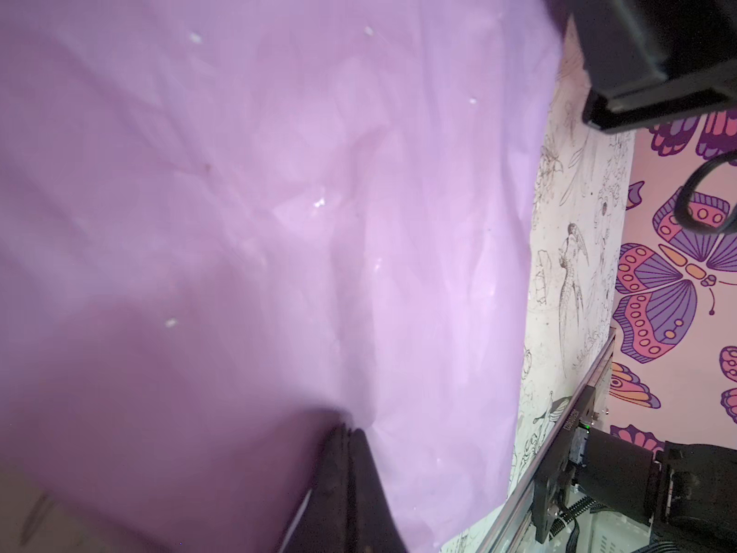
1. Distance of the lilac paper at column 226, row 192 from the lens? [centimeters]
~5.8 cm
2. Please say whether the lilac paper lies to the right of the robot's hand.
No
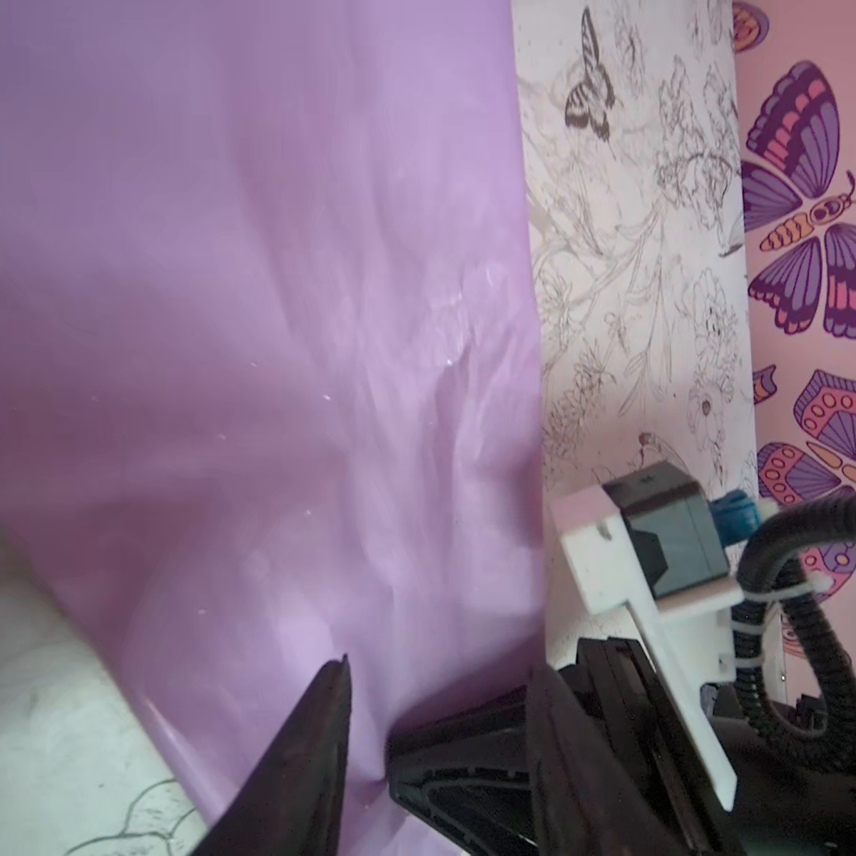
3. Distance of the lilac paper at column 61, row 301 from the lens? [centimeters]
~12.0 cm
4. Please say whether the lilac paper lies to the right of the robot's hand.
No
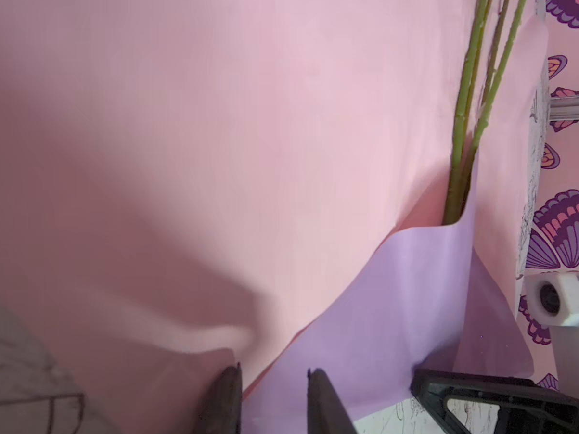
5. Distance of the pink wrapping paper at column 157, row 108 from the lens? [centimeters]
~7.3 cm
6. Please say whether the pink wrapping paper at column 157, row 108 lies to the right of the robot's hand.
No
